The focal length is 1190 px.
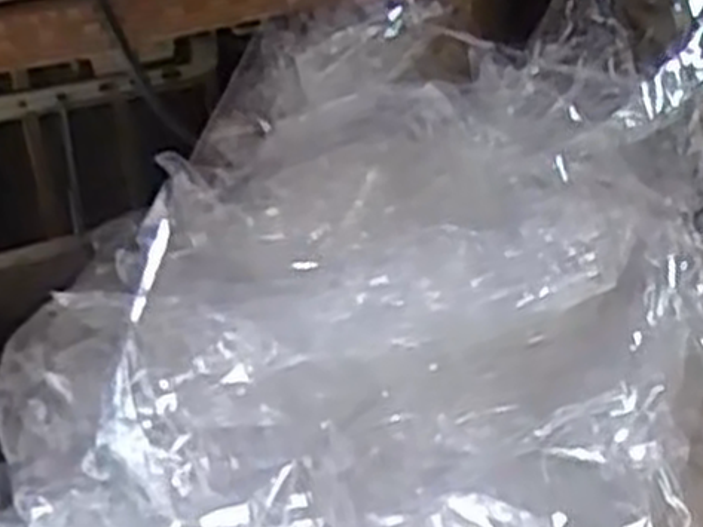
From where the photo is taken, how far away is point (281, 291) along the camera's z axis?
0.784 m

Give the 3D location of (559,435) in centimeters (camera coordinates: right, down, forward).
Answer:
(13.1, 10.9, 74.8)

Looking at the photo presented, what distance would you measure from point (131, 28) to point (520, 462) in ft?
1.208

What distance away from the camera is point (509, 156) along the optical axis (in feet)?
2.420

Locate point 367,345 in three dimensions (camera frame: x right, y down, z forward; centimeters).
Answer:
(1.2, 5.0, 75.2)

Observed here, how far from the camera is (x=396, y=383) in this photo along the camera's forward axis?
2.478 feet

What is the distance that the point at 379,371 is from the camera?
2.472ft

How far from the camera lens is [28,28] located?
0.758 metres

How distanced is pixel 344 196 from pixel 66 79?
1.656ft

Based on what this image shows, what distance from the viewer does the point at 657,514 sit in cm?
71.0

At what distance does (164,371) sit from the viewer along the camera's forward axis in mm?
750

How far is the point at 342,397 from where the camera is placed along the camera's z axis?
0.759m

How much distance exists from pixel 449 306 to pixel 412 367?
0.045m

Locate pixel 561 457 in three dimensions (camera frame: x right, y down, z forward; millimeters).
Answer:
(130, 121, 738)

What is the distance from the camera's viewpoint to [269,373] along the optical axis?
0.752 m

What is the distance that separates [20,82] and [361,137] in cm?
51.1

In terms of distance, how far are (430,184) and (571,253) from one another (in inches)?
4.04
